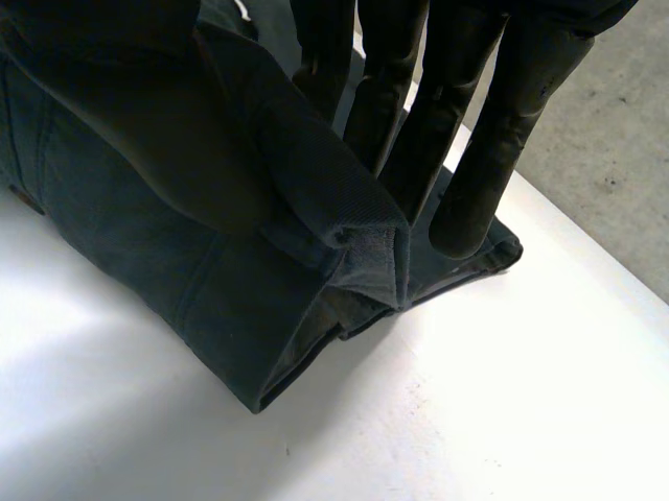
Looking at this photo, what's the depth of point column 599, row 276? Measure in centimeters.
about 54.3 centimeters
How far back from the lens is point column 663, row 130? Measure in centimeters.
about 56.2 centimeters
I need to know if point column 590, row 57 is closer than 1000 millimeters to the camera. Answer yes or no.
yes
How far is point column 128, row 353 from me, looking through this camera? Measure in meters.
about 0.152 meters
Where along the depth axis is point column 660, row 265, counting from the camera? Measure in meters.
about 0.589 meters
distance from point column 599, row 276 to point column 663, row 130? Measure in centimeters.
about 22.4 centimeters
